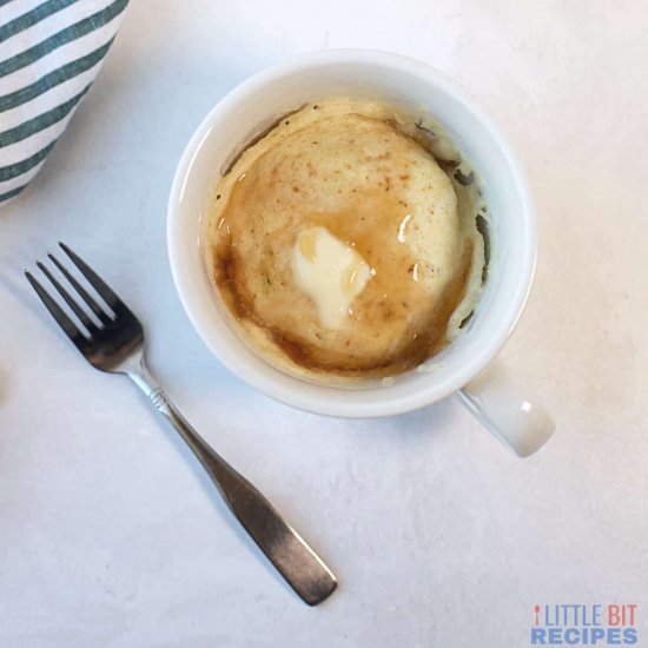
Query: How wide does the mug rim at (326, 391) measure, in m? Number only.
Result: 0.107
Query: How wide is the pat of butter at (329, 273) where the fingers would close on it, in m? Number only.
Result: 0.022
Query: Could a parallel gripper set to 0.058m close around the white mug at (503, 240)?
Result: No.
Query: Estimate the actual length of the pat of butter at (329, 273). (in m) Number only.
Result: 0.032
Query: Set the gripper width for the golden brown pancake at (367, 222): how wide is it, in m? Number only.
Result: 0.082
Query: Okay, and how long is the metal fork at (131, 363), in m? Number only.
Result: 0.148
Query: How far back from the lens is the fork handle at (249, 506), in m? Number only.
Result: 0.406
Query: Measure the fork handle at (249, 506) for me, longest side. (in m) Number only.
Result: 0.099
